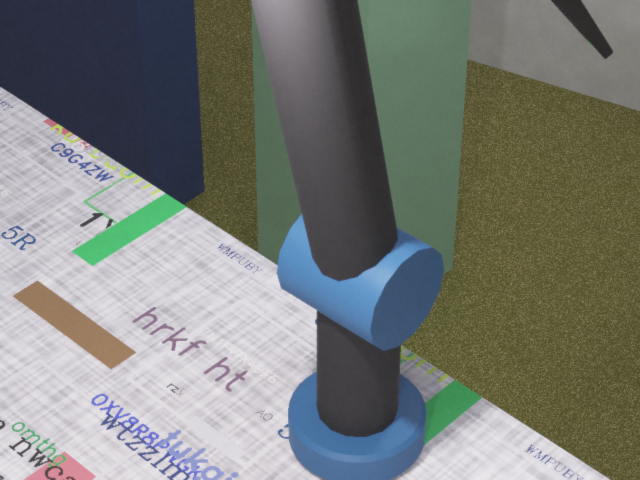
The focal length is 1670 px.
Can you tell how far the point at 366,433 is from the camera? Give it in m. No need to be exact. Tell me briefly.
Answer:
Roughly 1.3 metres.
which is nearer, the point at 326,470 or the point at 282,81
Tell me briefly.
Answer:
Closer: the point at 282,81
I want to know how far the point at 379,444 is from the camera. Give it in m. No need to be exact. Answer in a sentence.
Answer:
Its depth is about 1.3 metres.
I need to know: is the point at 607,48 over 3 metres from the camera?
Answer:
nope
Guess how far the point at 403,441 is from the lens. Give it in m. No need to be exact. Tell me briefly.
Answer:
Approximately 1.3 metres.
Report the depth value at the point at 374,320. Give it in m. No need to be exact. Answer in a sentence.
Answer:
I'd say 1.2 metres.
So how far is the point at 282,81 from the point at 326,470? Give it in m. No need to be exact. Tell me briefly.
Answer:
approx 0.4 metres
